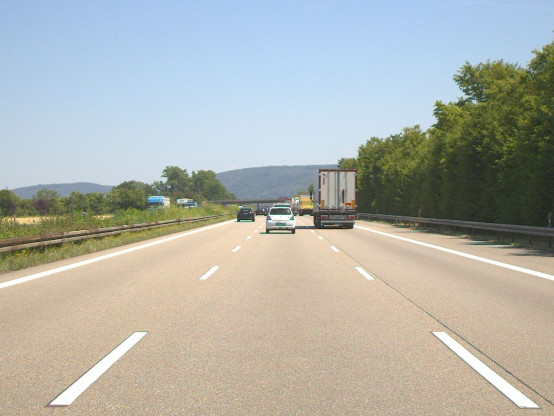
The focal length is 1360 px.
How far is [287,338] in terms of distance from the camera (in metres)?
15.6

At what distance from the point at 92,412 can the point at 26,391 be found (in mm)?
1219

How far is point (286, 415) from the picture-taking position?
9890 millimetres

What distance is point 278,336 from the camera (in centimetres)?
1581

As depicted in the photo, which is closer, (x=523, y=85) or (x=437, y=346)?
(x=437, y=346)

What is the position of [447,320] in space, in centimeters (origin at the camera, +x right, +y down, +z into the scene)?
(226, 148, 1798)

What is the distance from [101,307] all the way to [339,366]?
7.81 metres

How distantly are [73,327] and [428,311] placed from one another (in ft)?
17.8

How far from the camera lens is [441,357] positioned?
538 inches

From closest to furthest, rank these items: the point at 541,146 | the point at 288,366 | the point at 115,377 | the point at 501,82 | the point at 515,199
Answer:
the point at 115,377 → the point at 288,366 → the point at 541,146 → the point at 515,199 → the point at 501,82

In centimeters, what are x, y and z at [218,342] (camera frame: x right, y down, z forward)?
(-65, 148, 1513)

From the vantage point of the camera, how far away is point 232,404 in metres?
10.4

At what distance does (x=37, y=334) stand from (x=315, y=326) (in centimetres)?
350

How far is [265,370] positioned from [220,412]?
265cm

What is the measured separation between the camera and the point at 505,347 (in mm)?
14604

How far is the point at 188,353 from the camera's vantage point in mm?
13957

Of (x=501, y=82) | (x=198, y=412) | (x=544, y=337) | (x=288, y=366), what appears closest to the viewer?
(x=198, y=412)

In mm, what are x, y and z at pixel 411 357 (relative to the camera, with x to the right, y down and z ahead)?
(1346, 1489, 13630)

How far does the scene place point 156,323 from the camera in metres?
17.6

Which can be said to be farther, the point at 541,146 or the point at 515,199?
the point at 515,199

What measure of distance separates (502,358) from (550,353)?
2.15ft

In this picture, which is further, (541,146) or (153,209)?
(153,209)

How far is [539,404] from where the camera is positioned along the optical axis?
10426mm
